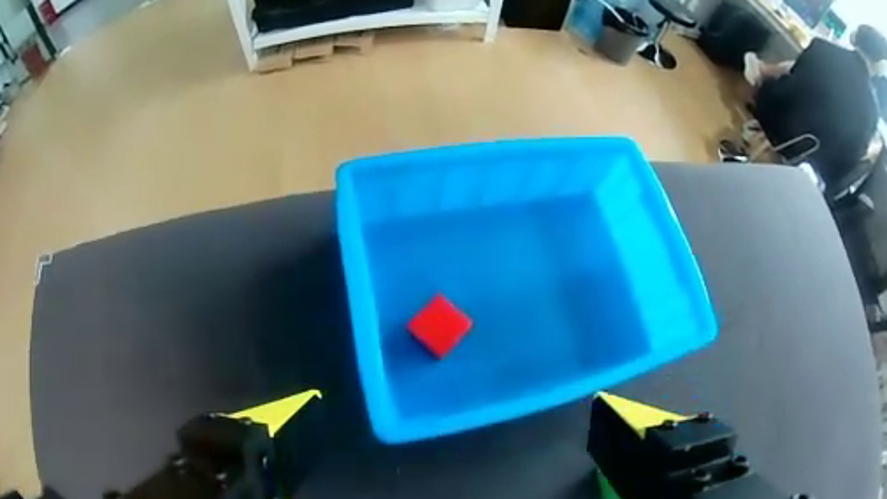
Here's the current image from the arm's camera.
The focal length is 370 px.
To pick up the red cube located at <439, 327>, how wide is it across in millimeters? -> About 32 mm, judging by the image.
